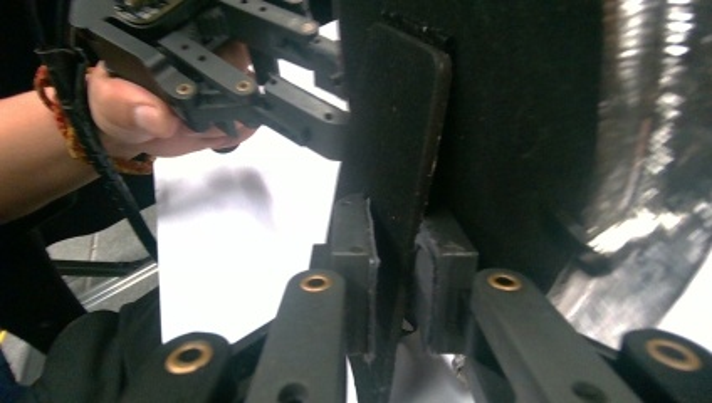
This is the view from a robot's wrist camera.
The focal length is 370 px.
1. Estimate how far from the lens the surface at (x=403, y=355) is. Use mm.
It's about 156 millimetres away.
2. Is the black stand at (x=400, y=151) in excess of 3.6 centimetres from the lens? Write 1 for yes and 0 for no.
1
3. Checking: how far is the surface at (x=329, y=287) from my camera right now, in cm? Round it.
7 centimetres.
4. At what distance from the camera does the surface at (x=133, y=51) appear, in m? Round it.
Roughly 0.15 metres from the viewpoint.
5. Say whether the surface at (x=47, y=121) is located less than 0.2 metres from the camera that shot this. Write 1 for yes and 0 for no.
0
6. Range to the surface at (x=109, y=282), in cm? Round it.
I'd say 106 centimetres.
